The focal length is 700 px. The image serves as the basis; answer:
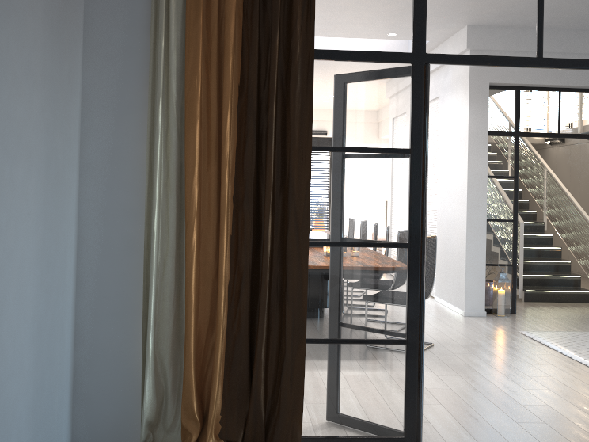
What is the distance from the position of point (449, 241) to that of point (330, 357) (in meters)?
5.27

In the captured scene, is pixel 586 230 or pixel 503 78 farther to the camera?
pixel 586 230

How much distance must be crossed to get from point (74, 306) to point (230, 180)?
0.99 meters

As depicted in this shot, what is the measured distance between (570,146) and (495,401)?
9476mm

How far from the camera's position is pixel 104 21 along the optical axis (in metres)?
3.45

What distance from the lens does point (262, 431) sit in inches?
134

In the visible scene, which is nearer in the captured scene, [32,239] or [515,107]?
[32,239]

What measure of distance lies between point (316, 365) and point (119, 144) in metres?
1.57

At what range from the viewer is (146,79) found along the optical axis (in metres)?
3.48

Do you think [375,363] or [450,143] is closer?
[375,363]

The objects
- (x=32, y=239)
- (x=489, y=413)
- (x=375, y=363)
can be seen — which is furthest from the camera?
(x=489, y=413)

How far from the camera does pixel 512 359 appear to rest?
6.09m

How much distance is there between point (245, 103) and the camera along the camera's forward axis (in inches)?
135

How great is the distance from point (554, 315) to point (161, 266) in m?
6.26

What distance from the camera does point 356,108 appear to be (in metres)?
3.79

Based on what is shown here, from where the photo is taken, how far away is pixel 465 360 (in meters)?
5.98

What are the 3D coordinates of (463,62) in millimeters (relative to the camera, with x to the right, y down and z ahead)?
(925, -869, 3817)

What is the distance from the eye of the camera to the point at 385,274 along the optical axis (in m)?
3.84

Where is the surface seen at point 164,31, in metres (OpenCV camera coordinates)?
(-0.64, -0.93, 3.40)

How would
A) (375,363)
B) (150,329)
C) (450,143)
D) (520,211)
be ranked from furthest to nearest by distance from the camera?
(520,211), (450,143), (375,363), (150,329)

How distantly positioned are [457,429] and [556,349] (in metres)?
2.66

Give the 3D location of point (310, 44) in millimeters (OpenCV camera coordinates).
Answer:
(79, -861, 3390)

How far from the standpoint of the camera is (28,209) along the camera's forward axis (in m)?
2.65
